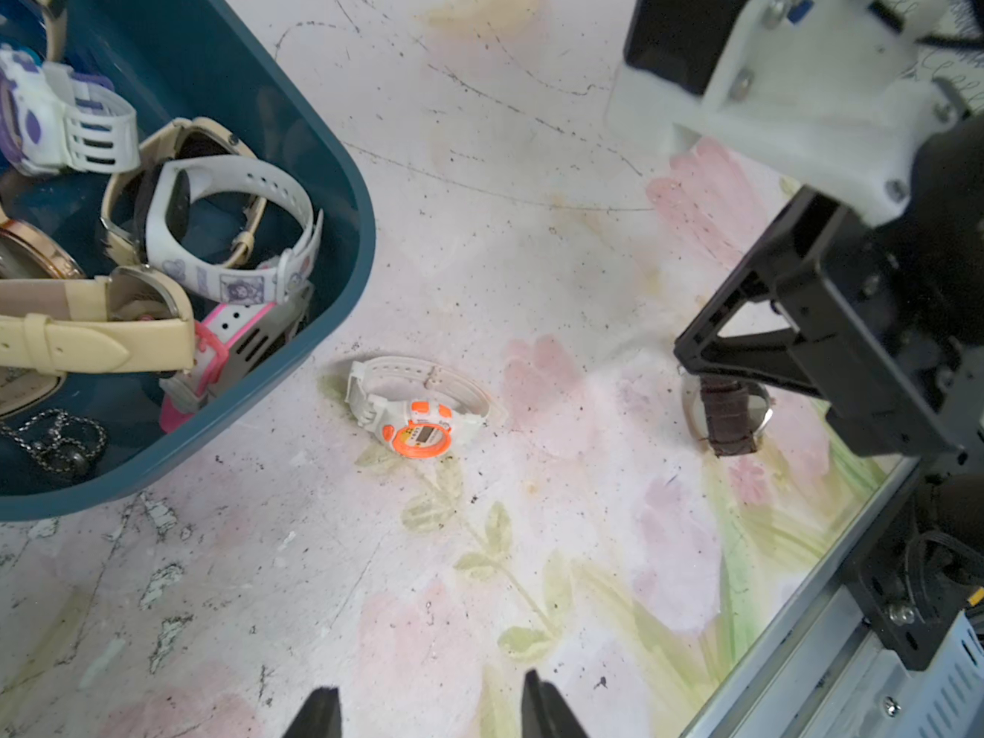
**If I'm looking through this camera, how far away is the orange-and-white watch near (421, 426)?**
The camera is 21 centimetres from the orange-and-white watch near (421, 426).

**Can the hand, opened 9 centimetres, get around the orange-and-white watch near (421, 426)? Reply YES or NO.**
YES

